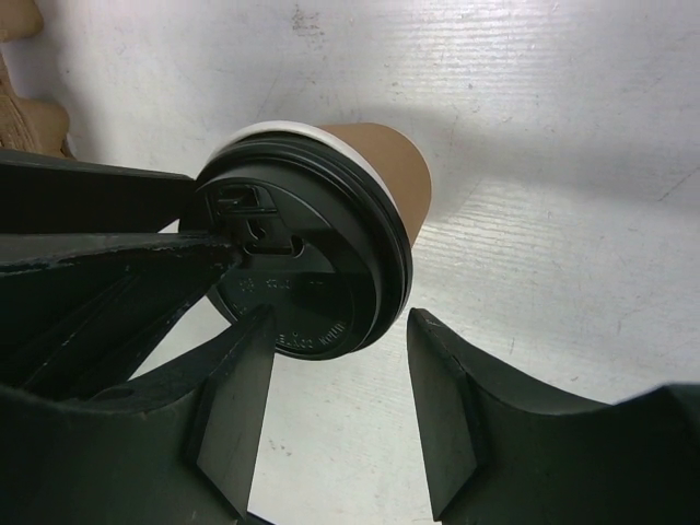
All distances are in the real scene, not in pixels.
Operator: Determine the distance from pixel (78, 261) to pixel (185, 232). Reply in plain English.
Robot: About 3.6 cm, straight-line.
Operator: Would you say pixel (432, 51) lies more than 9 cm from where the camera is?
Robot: Yes
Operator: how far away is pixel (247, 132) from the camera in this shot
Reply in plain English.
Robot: Roughly 15.4 cm.
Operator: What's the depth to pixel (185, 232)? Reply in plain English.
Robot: Roughly 14.5 cm from the viewpoint.
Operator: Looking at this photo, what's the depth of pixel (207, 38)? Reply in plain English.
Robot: Approximately 24.2 cm.
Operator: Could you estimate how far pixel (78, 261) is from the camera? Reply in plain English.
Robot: 11.5 cm.
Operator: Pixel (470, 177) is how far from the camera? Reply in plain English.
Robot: I'd say 21.2 cm.
